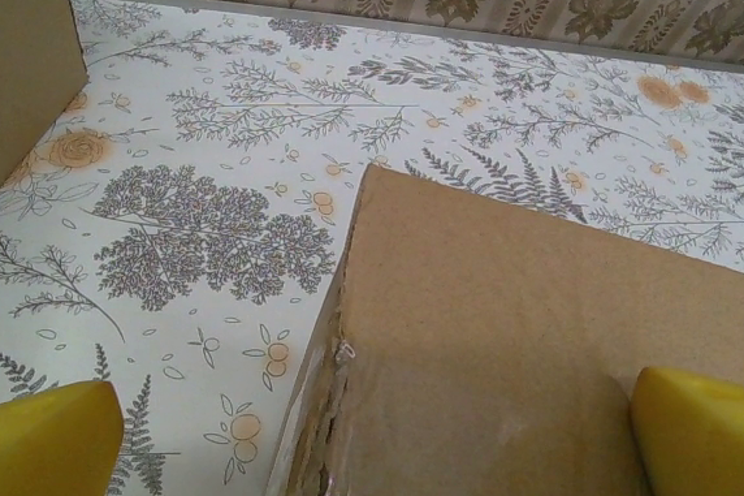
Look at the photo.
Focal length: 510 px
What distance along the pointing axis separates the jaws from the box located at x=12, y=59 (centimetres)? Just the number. 17.8
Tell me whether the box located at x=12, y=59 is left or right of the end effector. left
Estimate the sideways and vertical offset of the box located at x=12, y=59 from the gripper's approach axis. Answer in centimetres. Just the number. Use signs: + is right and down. -17.0, -3.4
